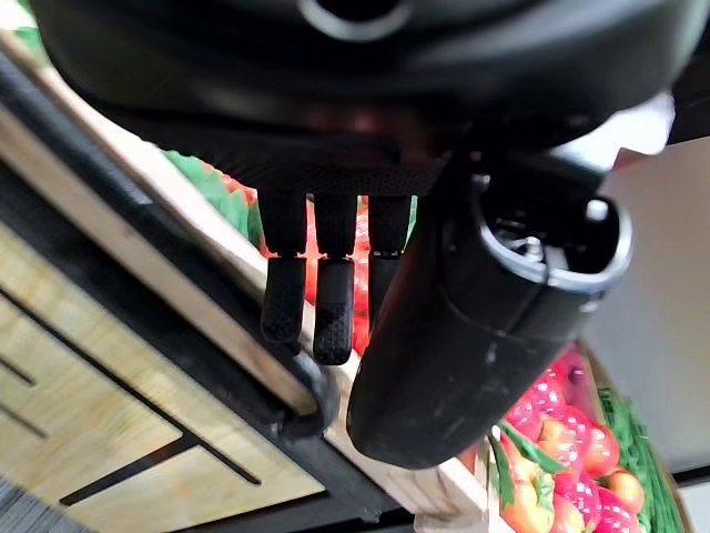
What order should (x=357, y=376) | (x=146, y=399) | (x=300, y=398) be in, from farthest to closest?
(x=146, y=399) → (x=300, y=398) → (x=357, y=376)

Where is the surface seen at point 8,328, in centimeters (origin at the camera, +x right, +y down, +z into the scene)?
(-27.4, 3.7, 24.8)

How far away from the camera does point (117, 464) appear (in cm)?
32.9

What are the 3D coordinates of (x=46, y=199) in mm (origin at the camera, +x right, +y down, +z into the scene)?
(-154, -38, 156)

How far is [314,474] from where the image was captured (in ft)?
0.761

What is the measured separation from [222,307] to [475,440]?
14.1 centimetres

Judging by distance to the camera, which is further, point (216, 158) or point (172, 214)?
point (172, 214)

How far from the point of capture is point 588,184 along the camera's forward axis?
4.7cm

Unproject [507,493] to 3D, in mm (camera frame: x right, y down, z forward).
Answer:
(98, 156, 247)

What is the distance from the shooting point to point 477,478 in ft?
0.771

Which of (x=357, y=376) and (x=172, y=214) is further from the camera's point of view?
(x=172, y=214)

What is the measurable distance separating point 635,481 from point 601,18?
63.1 centimetres

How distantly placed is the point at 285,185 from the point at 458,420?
66 millimetres

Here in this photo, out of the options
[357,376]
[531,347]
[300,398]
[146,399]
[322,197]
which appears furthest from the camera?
[146,399]

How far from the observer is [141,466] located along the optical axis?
322 mm

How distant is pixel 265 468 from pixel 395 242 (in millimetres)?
248

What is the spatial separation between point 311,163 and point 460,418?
5.8cm

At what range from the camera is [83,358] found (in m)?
0.250

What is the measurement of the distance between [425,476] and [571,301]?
217 millimetres

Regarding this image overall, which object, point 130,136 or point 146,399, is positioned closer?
point 130,136

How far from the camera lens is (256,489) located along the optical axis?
30.6cm

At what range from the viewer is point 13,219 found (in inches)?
6.28

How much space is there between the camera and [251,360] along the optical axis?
188 mm
